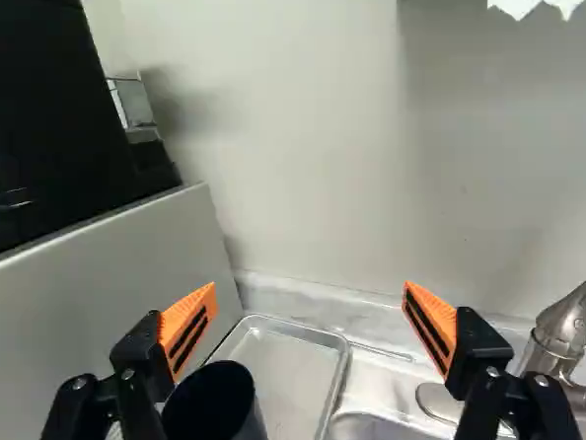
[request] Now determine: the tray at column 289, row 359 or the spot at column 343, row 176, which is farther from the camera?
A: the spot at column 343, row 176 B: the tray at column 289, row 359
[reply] B: the tray at column 289, row 359
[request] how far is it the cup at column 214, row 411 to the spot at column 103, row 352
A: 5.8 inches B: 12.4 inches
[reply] A: 5.8 inches
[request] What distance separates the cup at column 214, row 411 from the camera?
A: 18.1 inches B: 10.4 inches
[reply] B: 10.4 inches
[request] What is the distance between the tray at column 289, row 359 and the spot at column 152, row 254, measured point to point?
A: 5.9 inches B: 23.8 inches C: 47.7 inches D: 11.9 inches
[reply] D: 11.9 inches
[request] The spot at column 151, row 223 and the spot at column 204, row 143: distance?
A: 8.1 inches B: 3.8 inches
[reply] A: 8.1 inches
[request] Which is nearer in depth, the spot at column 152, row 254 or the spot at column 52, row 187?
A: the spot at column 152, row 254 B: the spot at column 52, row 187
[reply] B: the spot at column 52, row 187
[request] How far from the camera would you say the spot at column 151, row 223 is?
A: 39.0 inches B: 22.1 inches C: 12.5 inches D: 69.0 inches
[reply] C: 12.5 inches
